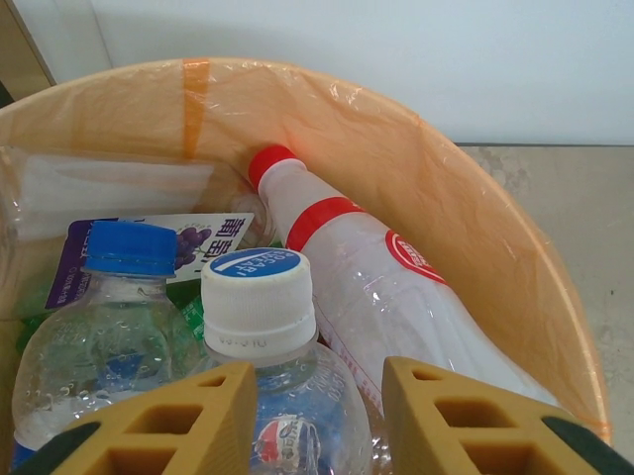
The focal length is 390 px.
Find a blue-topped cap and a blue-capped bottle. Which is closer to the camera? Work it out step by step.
Blue-topped cap: pixel (122, 246), depth ≈ 13.4 cm
Blue-capped bottle: pixel (311, 425), depth ≈ 10.3 cm
Comparison: 10.3 < 13.4
Answer: blue-capped bottle
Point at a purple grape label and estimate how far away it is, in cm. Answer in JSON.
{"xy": [208, 237], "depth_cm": 20.3}
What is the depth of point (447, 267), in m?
0.22
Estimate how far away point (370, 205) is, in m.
0.24
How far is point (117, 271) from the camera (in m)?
0.13
